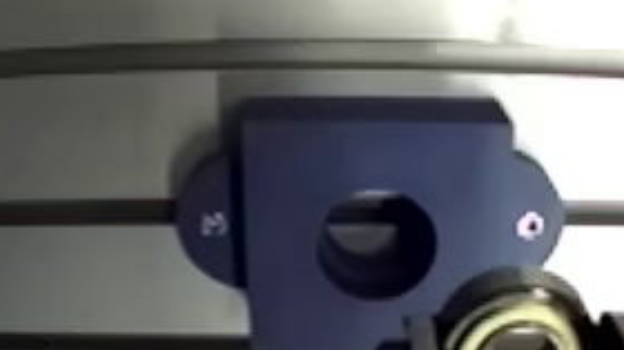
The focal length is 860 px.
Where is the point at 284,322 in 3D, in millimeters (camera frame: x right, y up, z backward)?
(-8, -44, -253)

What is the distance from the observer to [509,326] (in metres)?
0.170

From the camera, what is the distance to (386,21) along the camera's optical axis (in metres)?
0.245

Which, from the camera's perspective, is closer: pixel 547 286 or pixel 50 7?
pixel 547 286

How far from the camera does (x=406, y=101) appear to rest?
0.805ft

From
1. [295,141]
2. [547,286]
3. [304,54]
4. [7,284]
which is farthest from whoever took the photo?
[7,284]

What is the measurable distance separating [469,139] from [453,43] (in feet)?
0.119

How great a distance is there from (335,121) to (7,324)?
5.52 inches

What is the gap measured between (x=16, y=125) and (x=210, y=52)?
0.065 metres

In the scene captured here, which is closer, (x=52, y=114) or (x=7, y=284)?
(x=52, y=114)

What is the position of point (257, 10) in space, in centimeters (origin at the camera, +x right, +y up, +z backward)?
(-1.6, 4.8, -24.4)

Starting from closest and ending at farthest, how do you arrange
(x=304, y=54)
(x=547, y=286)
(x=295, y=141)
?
(x=547, y=286)
(x=295, y=141)
(x=304, y=54)

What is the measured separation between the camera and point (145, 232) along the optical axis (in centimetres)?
27.1

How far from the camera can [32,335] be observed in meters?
0.292

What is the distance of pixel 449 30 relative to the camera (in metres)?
0.245

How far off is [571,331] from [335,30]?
116 mm

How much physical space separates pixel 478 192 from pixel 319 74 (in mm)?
58

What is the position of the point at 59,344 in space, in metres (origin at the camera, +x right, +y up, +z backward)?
(-0.091, -0.059, -0.291)

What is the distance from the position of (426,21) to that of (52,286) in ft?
0.489

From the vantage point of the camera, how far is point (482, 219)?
0.241 m

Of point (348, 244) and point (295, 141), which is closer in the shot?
point (295, 141)

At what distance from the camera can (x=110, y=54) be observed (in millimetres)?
257

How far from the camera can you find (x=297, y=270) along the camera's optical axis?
0.247 m
